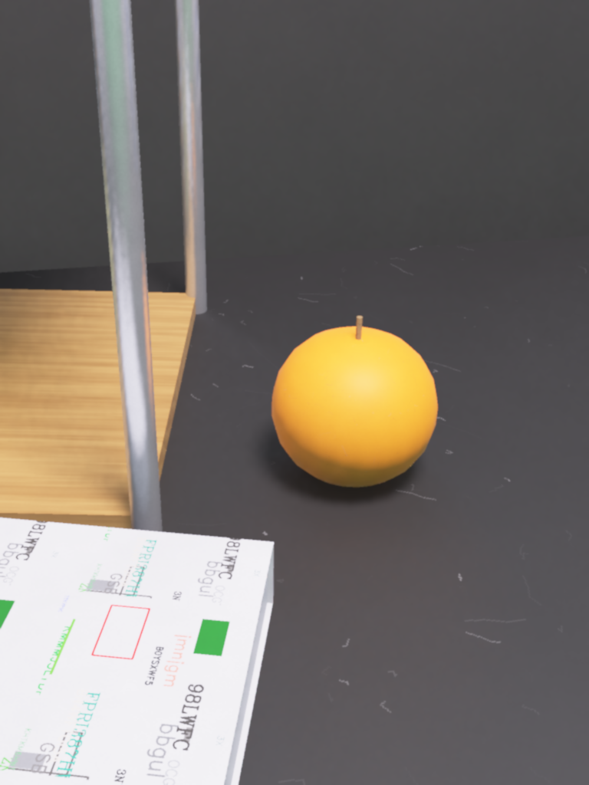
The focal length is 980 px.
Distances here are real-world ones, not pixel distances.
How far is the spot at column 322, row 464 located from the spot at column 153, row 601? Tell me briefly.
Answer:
Around 10.9 cm.
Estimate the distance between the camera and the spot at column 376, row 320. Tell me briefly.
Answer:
58.8 cm or so.
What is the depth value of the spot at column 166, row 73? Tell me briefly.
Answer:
About 82.7 cm.
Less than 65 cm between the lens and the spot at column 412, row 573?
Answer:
Yep.
